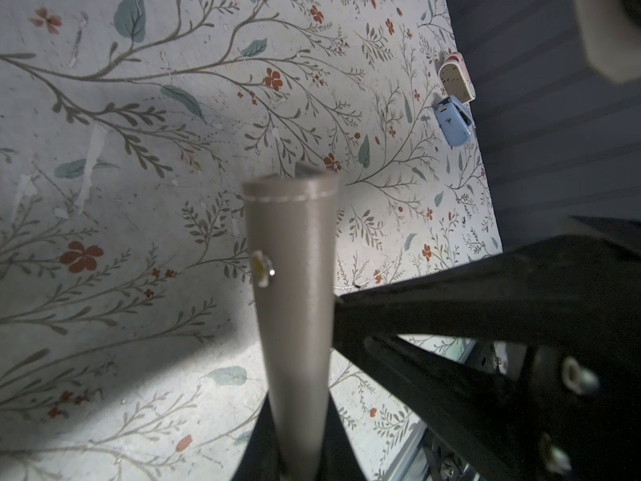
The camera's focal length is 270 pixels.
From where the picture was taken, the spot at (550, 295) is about 2.6 inches away.
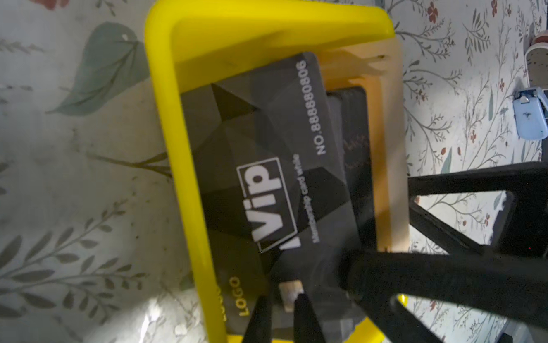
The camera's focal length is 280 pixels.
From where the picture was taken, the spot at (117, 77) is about 3.6 inches away.
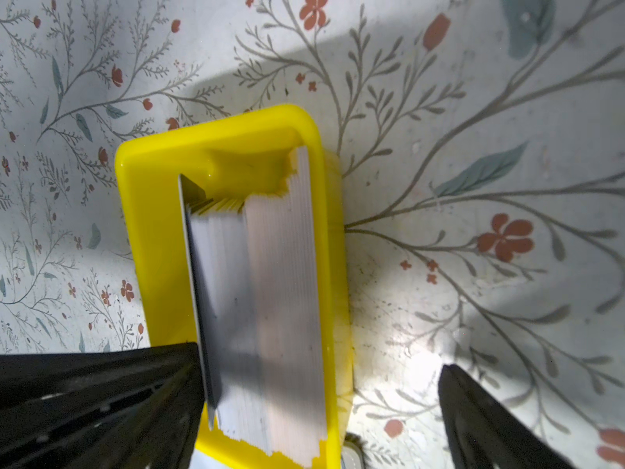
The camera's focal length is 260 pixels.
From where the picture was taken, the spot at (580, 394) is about 3.4 inches away.
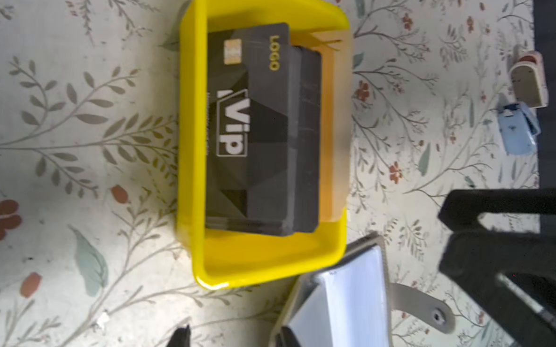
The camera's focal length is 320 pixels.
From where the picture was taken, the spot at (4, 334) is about 4.4 inches away.
